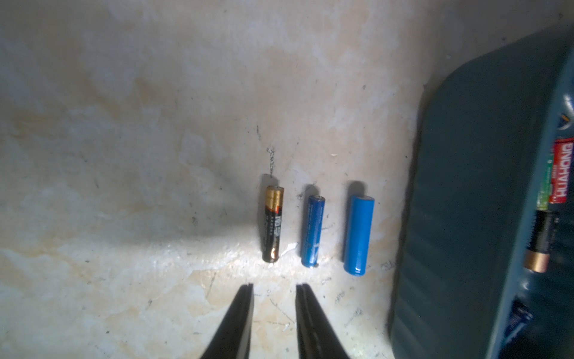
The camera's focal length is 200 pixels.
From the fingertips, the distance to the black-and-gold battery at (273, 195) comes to 4.7 cm.
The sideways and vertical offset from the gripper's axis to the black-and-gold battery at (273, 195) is 0.4 cm left and 2.9 cm up.
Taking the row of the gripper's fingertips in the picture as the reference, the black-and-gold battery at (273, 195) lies above it.
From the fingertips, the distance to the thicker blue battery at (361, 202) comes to 6.8 cm.
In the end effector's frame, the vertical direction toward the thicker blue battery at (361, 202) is up.
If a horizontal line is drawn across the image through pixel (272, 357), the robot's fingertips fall above it.
